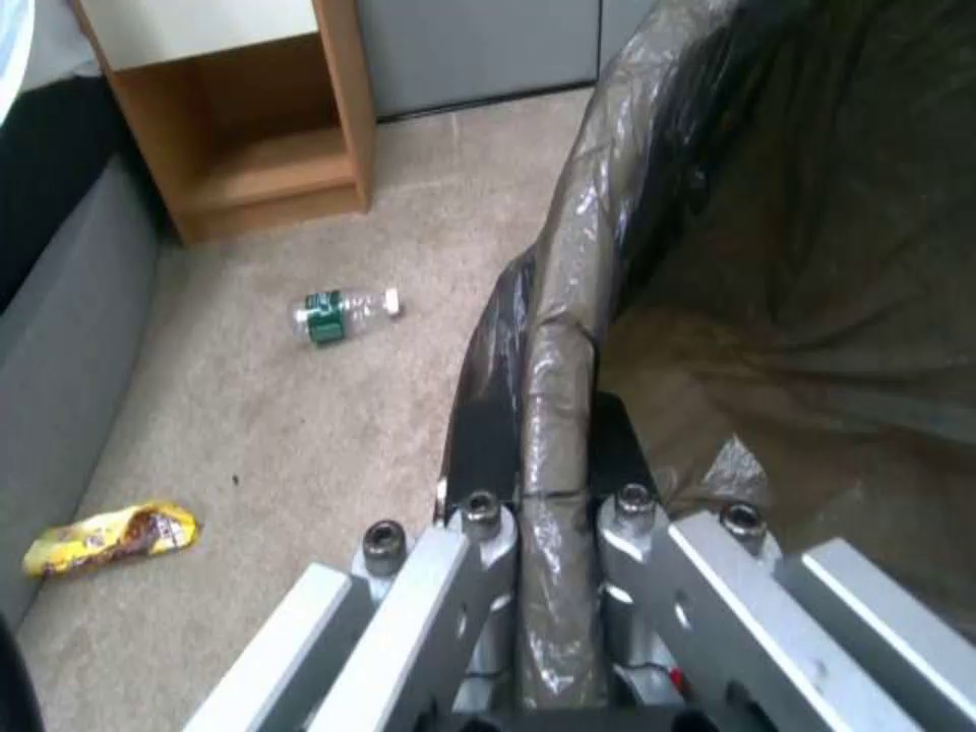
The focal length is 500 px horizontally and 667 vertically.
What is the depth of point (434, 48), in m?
1.21
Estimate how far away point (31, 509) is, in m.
0.57
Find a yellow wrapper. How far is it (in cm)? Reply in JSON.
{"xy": [147, 530], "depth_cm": 63.5}
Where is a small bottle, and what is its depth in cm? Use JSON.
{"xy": [326, 316], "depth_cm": 83.1}
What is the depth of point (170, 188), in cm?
100.1
